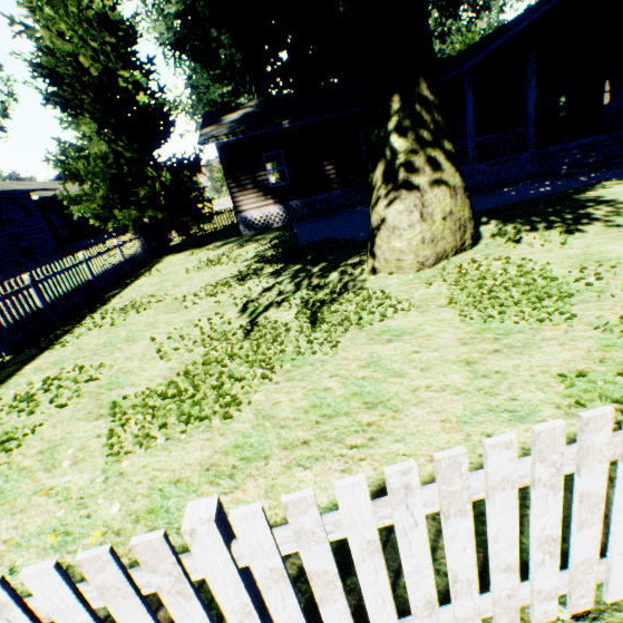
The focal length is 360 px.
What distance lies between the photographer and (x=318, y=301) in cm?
687

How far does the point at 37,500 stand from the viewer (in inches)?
139

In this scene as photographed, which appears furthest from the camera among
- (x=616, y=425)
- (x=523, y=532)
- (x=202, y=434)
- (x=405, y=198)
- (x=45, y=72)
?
(x=45, y=72)

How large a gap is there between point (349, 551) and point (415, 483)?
142 cm

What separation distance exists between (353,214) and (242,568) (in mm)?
16534

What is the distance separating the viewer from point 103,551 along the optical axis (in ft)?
4.17

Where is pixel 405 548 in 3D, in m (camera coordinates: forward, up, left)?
(1.45, -0.97, -0.38)

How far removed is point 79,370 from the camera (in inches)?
249

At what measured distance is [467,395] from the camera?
3.52 m

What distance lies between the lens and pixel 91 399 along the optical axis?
17.3ft

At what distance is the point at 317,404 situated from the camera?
395 centimetres

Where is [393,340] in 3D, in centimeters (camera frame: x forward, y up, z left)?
(487, -40, -113)

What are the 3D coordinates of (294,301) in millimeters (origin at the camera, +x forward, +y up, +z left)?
(7276, 204, 333)

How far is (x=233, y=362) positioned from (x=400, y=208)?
14.9 ft

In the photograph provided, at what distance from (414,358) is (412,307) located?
156 centimetres

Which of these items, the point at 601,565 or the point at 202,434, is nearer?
the point at 601,565

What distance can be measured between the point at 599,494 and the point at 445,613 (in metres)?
0.91

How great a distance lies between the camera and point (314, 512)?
1322 mm

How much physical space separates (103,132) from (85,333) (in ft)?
34.2

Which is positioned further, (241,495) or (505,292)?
(505,292)

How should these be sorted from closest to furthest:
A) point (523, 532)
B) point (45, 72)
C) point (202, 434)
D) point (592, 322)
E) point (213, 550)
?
point (213, 550), point (523, 532), point (202, 434), point (592, 322), point (45, 72)

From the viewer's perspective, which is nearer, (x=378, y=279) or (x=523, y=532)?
(x=523, y=532)

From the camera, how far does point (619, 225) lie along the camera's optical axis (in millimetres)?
7093
